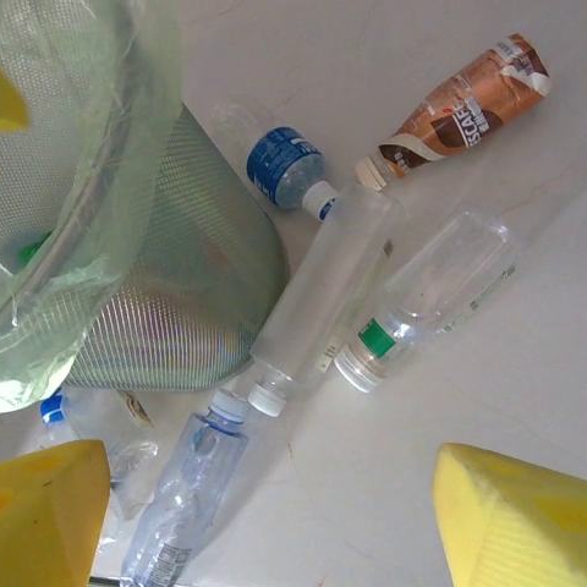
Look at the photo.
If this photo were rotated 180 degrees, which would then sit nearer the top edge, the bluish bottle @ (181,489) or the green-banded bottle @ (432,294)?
the bluish bottle
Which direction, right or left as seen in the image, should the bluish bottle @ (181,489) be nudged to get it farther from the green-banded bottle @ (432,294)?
left
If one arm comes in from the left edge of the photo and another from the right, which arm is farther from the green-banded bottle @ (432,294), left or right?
left
